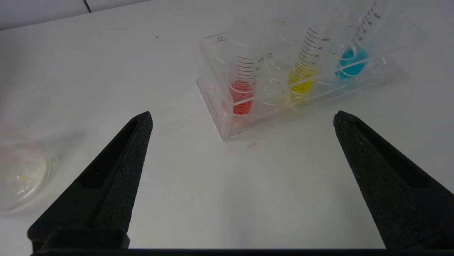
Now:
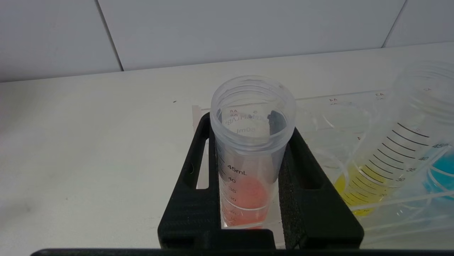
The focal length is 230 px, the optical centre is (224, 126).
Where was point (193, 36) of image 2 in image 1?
out of view
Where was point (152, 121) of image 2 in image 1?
[142, 56]
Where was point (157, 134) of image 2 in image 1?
[150, 65]
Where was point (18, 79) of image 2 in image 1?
out of view
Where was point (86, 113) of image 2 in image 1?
[78, 57]
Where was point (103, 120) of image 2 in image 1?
[98, 61]
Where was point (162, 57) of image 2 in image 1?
out of view
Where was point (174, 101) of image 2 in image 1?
[153, 35]
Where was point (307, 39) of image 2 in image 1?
out of view
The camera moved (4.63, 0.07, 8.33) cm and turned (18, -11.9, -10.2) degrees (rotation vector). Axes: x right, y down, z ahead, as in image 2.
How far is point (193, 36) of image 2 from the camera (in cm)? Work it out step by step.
Match in image 1: out of view, so can't triangulate
Depth ~ 30.7 cm
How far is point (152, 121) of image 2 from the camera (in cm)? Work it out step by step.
Match in image 1: (142, 56)
Lens distortion: small
Corrected for the turn = (142, 56) rotated by (-18, 11.9, 10.2) degrees = (202, 124)
Parallax in x = 202 - 152 = 50 px
Pixels from centre = 202 - 224 = -22 px
Depth = (focal length * move right - pixels from centre * move ahead) / parallax = (230 * 4.63 - (-22) * 8.33) / 50 = (1064.9 - (-183.26)) / 50 = 1248.16 / 50 = 25.0 cm
